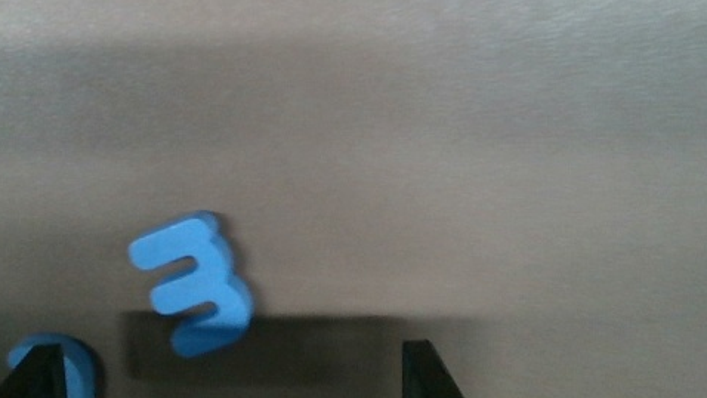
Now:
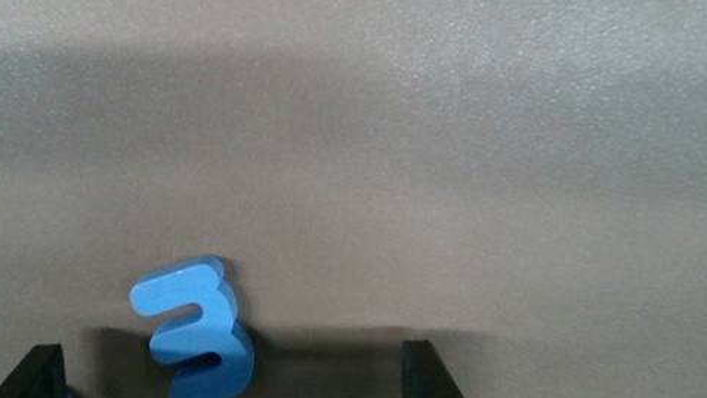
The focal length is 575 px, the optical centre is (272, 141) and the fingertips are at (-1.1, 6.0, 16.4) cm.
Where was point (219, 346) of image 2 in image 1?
[216, 295]
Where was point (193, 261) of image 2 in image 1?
[186, 216]
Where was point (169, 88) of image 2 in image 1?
[170, 72]
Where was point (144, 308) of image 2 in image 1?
[143, 263]
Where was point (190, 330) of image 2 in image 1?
[186, 282]
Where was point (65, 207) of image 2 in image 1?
[69, 179]
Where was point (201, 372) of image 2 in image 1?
[201, 321]
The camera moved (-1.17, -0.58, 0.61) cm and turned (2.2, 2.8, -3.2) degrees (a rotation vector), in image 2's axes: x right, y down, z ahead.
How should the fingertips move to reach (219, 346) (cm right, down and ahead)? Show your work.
Same point in image 1: (216, 295)
Lens distortion: small
Corrected for the turn = (216, 295) rotated by (-2.2, -2.8, 3.2) degrees = (177, 316)
Parallax in x = 177 - 219 = -42 px
Pixels from centre = 177 - 272 = -95 px
Depth = (focal length · move right - pixels from centre · move ahead) / parallax = (575 · (-1.17) - (-95) · 0.61) / (-42) = (-672.75 - (-57.95)) / (-42) = -614.8 / (-42) = 14.6 cm
Right of the camera = (x - centre x) · depth / focal length = (219 - 272) · 14.6 / 575 = -1.3 cm
Down from the camera = (y - centre y) · depth / focal length = (346 - 141) · 14.6 / 575 = 5.2 cm
From the fingertips = (right, down, depth) - fingertips = (-1.3, 5.2, 14.6) - (-1.1, 6.0, 16.4) = (-0.2, -0.8, -1.8) cm
Between the fingers? yes
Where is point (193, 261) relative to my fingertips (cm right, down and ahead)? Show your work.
Same point in image 1: (186, 216)
Lens distortion: small
Corrected for the turn = (186, 216) rotated by (-2.2, -2.8, 3.2) degrees = (152, 234)
Parallax in x = 152 - 193 = -41 px
Pixels from centre = 152 - 272 = -120 px
Depth = (focal length · move right - pixels from centre · move ahead) / parallax = (575 · (-1.17) - (-120) · 0.61) / (-41) = (-672.75 - (-73.2)) / (-41) = -599.55 / (-41) = 14.6 cm
Right of the camera = (x - centre x) · depth / focal length = (193 - 272) · 14.6 / 575 = -2.0 cm
Down from the camera = (y - centre y) · depth / focal length = (261 - 141) · 14.6 / 575 = 3.0 cm
From the fingertips = (right, down, depth) - fingertips = (-2.0, 3.0, 14.6) - (-1.1, 6.0, 16.4) = (-0.9, -3.0, -1.8) cm
Between the fingers? no
